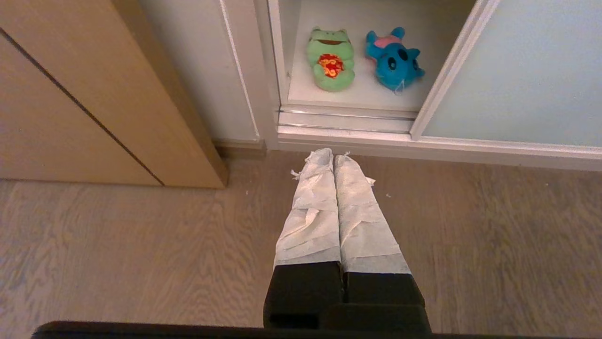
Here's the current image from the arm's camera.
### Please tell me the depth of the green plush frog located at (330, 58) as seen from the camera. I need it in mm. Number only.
758

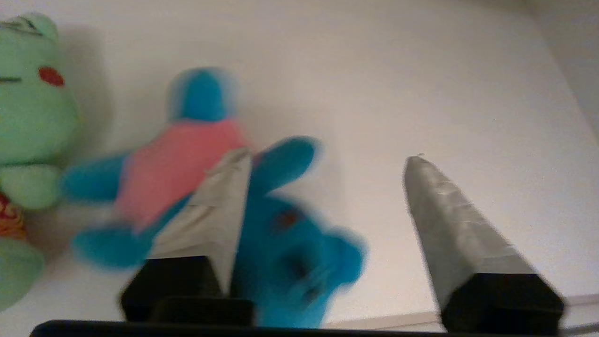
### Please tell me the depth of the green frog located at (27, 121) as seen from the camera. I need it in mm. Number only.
175

